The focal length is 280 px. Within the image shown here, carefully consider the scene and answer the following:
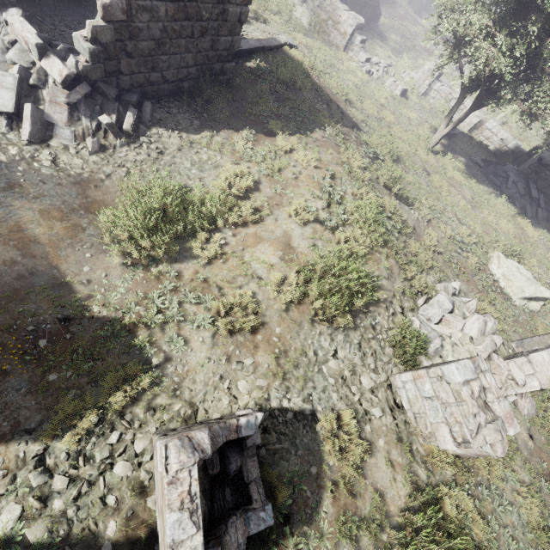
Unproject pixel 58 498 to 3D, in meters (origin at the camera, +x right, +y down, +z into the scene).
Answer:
(-2.64, 2.73, 3.35)

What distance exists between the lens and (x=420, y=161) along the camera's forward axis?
47.6 ft

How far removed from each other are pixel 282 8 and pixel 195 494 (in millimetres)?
26594

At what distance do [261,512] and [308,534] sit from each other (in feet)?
3.42

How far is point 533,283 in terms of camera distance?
10164mm

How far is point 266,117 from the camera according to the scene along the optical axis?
972cm

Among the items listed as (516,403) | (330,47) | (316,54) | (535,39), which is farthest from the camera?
(330,47)

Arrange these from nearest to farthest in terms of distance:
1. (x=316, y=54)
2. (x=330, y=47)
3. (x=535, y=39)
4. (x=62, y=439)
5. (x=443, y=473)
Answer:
(x=62, y=439) → (x=443, y=473) → (x=535, y=39) → (x=316, y=54) → (x=330, y=47)

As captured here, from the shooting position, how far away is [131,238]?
5.83m

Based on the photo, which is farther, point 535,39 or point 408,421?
point 535,39

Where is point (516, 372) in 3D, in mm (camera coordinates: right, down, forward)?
(5745, 2317, 6531)

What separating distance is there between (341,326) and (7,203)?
703 cm

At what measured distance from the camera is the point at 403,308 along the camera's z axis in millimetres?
6820

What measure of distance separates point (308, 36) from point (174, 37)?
15.8 metres

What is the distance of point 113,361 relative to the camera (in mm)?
4496

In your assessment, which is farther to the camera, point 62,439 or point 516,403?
point 516,403

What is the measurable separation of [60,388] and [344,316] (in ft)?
16.5

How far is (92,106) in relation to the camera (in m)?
7.01

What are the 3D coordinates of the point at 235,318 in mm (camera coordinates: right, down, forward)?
(-743, 825, 5227)

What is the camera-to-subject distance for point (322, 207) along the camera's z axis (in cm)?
766

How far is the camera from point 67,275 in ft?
16.3

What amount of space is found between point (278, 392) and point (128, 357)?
2.63 m

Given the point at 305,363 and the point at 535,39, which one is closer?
the point at 305,363
